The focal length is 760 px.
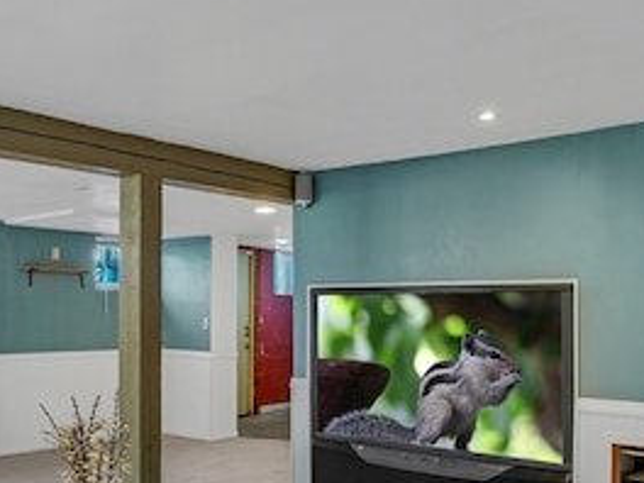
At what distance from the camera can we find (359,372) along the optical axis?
4.61 meters

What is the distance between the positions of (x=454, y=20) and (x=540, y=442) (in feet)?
7.43

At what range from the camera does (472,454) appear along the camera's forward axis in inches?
161

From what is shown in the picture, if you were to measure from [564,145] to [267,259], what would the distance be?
6206 millimetres

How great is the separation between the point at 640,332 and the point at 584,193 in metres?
0.74

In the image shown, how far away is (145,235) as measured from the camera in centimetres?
407

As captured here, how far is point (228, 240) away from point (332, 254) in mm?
3416

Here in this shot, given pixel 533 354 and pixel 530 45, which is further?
pixel 533 354

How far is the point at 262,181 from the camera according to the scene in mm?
4810

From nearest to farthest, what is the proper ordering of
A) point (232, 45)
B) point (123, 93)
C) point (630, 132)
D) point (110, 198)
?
point (232, 45)
point (123, 93)
point (630, 132)
point (110, 198)

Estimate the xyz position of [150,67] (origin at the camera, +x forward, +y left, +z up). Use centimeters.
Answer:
(298, 66, 65)

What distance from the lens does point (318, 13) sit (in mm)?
2511

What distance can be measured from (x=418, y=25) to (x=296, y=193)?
8.23 feet

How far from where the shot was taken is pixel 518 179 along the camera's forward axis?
426 cm

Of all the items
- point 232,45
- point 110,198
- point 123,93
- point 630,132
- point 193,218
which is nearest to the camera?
point 232,45

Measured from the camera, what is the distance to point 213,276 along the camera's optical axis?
8073 mm

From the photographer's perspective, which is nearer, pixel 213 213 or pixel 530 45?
pixel 530 45

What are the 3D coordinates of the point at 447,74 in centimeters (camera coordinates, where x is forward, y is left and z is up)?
(314, -47, 63)

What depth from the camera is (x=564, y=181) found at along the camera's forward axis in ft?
13.4

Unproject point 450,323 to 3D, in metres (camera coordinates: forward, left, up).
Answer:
(4.30, -0.70, -0.47)

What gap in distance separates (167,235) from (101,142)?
4.43m

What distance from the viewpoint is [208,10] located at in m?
2.46

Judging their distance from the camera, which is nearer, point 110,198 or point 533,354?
point 533,354
